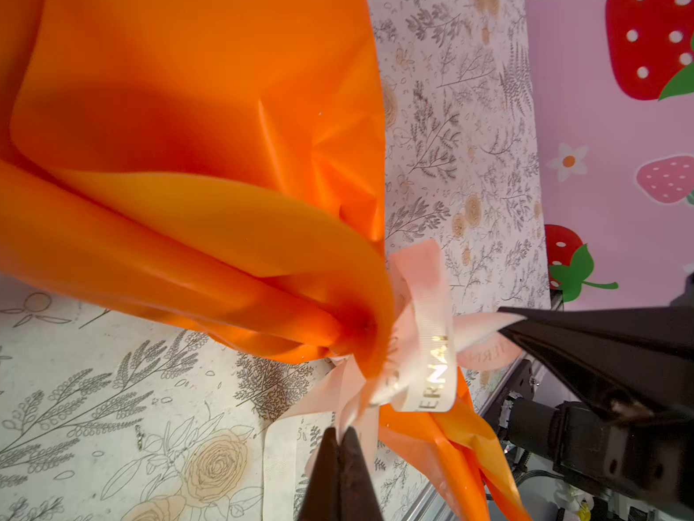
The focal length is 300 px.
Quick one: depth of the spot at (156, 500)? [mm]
156 millimeters.
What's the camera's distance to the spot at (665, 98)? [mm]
445 millimeters.
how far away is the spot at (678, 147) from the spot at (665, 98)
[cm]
6.8 centimeters.
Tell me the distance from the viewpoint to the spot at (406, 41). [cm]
29.0 centimeters.
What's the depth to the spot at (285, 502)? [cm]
20.8 centimeters.
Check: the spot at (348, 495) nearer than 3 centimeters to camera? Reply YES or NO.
NO.
